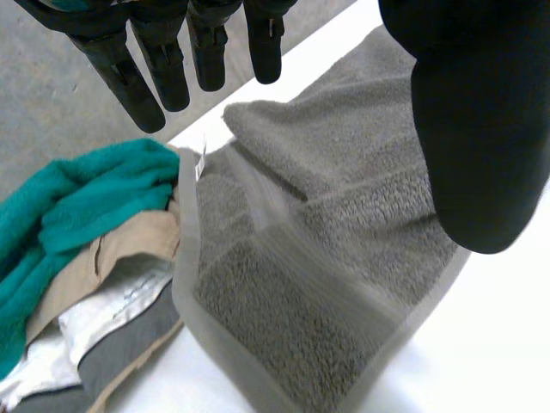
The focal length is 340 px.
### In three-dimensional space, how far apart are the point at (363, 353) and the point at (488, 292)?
~7.7 centimetres

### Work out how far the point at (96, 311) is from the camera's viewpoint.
~27.5 centimetres

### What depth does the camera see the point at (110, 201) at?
~32.4 centimetres

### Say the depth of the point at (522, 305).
~17.6 centimetres

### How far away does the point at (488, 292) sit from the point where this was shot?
~18.5 centimetres

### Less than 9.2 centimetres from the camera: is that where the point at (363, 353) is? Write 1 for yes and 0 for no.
0

